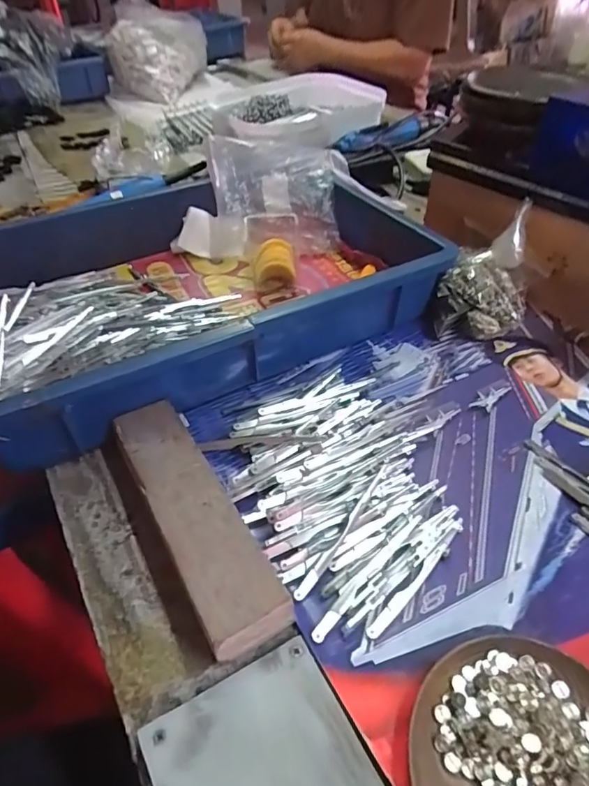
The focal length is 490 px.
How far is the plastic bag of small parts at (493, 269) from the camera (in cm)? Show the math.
Edge pixels: (522, 202), (515, 330)
Physical span: about 12.1 cm
Span in pixels = sqrt((522 - 515)^2 + (330 - 202)^2) = 128 px
Depth = focal length * physical span / span in pixels = 490 * 12.1 / 128 = 46.3 cm
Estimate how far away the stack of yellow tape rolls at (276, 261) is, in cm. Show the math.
Edge pixels: (273, 237), (273, 290)
Physical span: about 5.7 cm
Span in pixels = 290 - 237 = 53 px
Depth = focal length * physical span / span in pixels = 490 * 5.7 / 53 = 52.7 cm
